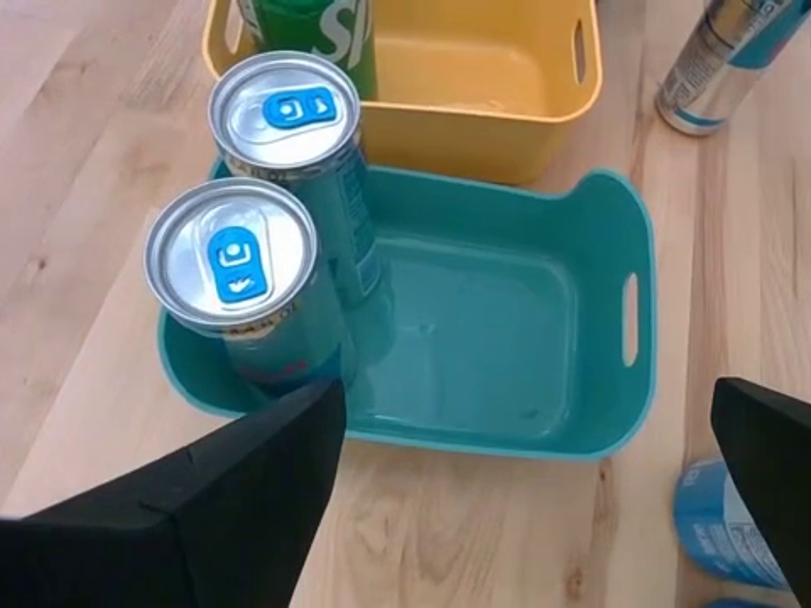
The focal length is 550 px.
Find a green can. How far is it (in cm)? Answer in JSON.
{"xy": [323, 27], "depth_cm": 26.5}
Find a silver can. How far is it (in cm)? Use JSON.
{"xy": [237, 277], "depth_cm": 17.3}
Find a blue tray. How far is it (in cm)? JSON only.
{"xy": [495, 377], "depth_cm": 31.0}
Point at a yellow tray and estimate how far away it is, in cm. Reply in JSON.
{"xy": [489, 65], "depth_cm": 39.3}
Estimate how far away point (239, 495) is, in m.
0.07
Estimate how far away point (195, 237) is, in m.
0.17
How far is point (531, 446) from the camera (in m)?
0.29
